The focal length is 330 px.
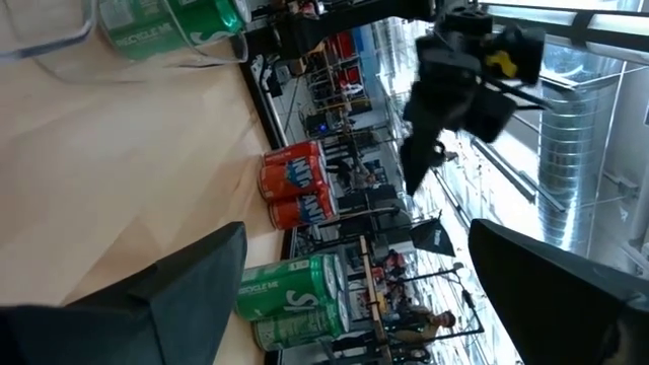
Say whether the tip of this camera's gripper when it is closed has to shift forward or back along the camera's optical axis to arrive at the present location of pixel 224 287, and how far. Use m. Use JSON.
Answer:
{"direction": "back", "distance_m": 0.021}

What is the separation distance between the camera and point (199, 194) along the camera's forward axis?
40.3cm

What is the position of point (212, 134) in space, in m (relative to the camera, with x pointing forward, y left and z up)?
(0.479, 0.158, 0.073)

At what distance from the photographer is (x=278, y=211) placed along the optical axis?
692 mm

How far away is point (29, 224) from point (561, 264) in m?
0.262

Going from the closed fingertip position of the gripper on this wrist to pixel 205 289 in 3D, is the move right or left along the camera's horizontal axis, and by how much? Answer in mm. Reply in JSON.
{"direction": "left", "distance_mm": 38}

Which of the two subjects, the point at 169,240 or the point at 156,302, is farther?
the point at 169,240

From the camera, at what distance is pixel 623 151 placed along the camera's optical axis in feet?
9.316

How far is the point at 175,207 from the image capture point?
1.148ft

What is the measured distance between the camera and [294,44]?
676 millimetres

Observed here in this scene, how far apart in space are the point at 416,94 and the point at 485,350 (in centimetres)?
437.4

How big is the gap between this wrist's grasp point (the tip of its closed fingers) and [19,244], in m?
0.204

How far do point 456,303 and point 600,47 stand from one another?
9.157 feet

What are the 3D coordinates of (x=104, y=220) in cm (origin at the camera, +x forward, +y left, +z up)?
(25.4, 16.7, -2.8)

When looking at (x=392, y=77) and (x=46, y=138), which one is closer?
(x=46, y=138)

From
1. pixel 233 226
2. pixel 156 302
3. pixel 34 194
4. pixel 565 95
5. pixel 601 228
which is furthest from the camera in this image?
pixel 601 228

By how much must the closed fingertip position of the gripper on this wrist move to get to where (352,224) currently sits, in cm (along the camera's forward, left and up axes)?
(363.1, -34.2, -43.3)

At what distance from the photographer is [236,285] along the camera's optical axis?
9.8 centimetres

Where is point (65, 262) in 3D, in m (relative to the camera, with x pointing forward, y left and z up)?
(0.216, 0.169, -0.051)

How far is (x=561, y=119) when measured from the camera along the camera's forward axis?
2.870 m

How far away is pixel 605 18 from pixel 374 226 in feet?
8.291

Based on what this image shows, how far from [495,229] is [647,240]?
376.6cm

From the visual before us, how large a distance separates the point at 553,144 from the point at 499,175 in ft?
4.035

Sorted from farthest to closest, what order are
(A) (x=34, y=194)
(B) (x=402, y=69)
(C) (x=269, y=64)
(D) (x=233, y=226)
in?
(B) (x=402, y=69) > (C) (x=269, y=64) > (A) (x=34, y=194) > (D) (x=233, y=226)

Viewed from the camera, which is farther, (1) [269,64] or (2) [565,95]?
(2) [565,95]

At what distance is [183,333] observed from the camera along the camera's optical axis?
6.9 cm

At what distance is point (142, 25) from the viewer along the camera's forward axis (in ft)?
0.940
